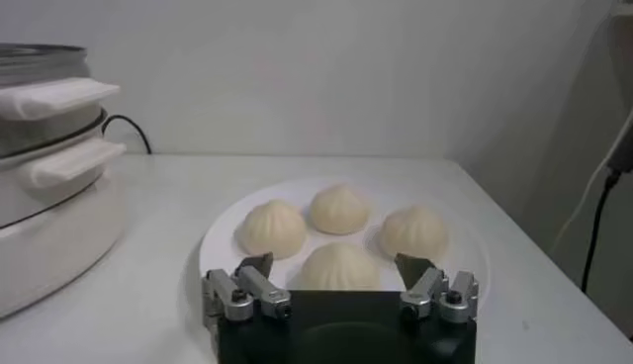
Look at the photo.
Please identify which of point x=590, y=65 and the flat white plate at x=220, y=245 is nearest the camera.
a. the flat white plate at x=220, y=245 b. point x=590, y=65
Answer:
a
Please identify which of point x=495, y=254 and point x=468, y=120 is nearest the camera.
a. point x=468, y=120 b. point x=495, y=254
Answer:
b
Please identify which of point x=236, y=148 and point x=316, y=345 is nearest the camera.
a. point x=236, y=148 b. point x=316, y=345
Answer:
b
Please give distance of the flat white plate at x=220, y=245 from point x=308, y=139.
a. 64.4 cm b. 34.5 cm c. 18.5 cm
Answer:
b
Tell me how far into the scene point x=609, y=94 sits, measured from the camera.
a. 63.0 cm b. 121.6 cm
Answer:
a
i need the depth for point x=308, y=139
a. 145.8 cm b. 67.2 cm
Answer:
b
